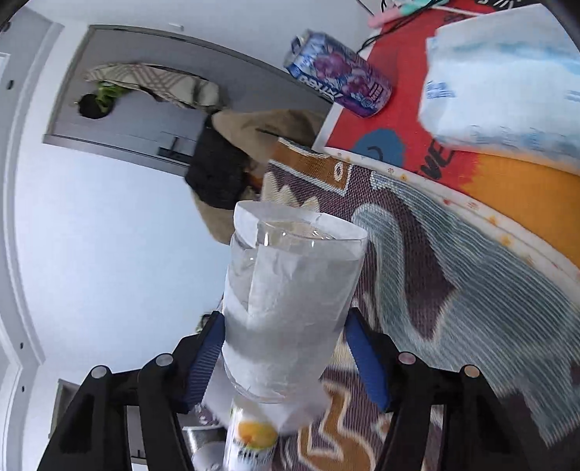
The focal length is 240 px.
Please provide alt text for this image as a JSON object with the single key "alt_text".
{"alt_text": "Black gripper fingers grasping a paper-wrapped clear container over a patterned cloth in an indoor setting."}
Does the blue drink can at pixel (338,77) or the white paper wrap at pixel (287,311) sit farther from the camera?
the blue drink can
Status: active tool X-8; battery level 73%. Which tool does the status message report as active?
The active tool is X-8.
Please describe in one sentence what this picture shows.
A black two-fingered gripper holds a clear container wrapped in white paper above a surface with colourful patterned coverings, with a drink can, a white and pale blue packet and some cloths nearby.
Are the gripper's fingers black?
Yes, they are black.
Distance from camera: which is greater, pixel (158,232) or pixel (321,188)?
pixel (158,232)
